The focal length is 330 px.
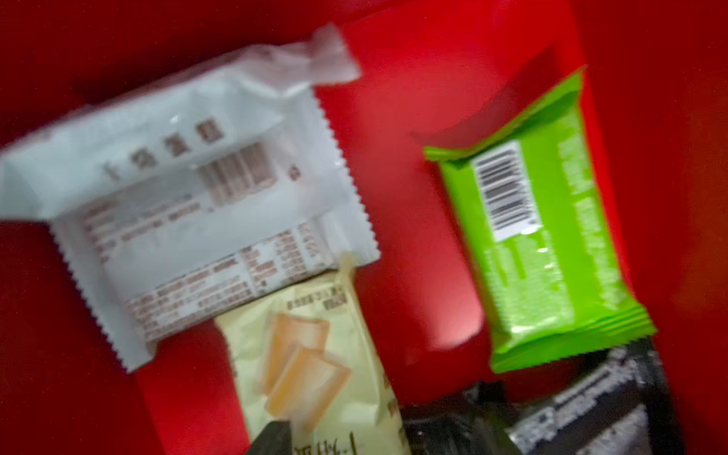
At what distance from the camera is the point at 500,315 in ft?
0.34

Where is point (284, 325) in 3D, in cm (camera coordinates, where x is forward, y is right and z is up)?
(9.8, -2.3, -2.8)

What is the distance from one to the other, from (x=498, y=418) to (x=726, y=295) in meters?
0.07

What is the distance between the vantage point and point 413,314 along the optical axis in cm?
11.7

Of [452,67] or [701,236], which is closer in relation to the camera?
[701,236]

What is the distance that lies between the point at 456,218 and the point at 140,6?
0.316 feet

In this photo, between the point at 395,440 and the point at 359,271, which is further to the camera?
the point at 359,271

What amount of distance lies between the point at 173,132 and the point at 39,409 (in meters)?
0.08

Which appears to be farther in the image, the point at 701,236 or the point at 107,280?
the point at 107,280

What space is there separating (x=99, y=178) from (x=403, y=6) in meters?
0.10

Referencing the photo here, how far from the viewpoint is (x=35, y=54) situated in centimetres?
8.3

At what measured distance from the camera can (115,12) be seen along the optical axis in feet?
0.26

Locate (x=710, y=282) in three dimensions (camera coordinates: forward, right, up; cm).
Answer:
(8.5, 9.5, -1.4)

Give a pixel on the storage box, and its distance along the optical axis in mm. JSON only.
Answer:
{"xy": [725, 183], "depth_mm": 75}

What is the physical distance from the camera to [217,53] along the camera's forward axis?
10.5cm

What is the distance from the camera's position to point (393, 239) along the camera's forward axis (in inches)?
4.60

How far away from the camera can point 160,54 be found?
0.10 meters

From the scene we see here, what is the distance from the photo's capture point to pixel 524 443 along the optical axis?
0.09 m

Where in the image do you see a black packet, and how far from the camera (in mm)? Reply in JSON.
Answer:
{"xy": [593, 437], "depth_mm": 99}
